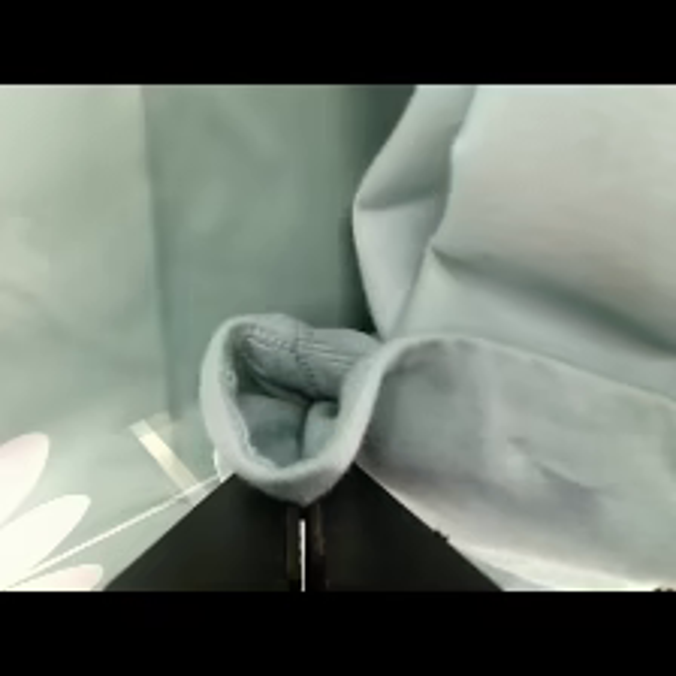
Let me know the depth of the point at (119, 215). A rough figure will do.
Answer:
14 cm
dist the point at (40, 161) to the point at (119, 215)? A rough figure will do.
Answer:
2 cm
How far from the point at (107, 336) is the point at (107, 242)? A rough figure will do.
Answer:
2 cm
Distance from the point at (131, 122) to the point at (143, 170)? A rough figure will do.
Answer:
1 cm
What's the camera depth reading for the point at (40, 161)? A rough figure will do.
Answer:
13 cm
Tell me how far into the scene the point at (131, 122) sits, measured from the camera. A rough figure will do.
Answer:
14 cm
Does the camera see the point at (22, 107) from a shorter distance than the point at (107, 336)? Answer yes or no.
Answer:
Yes
